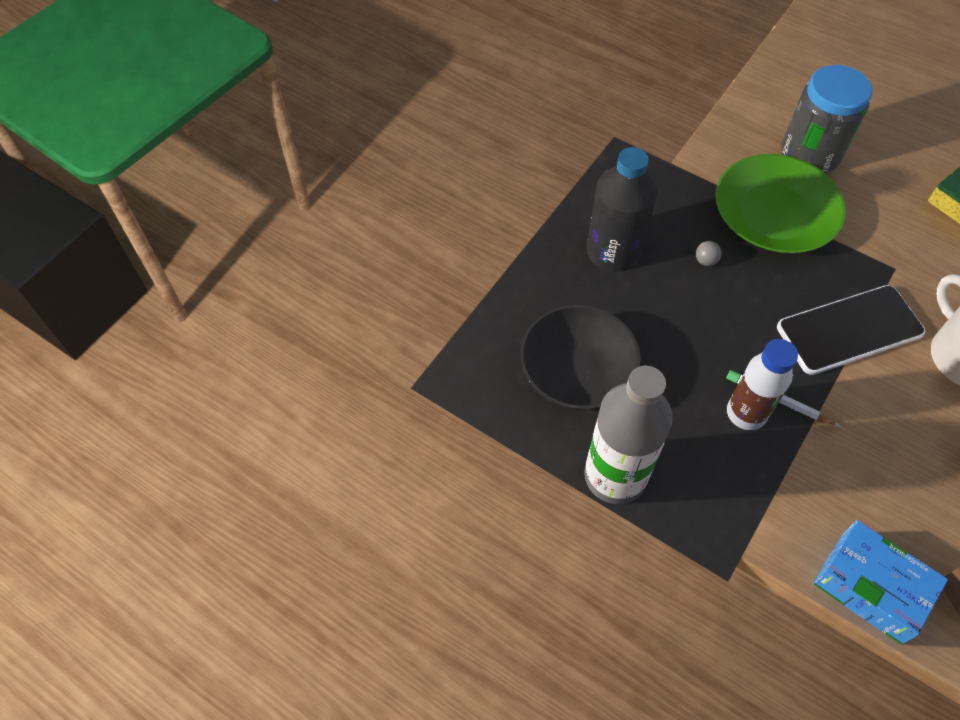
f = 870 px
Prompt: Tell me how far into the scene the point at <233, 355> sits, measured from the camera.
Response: around 1806 mm

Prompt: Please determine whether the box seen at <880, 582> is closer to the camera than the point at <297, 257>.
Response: yes

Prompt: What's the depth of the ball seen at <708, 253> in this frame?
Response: around 976 mm

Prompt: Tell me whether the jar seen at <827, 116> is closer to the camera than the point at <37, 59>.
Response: yes

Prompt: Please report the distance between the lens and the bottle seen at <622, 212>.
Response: around 904 mm

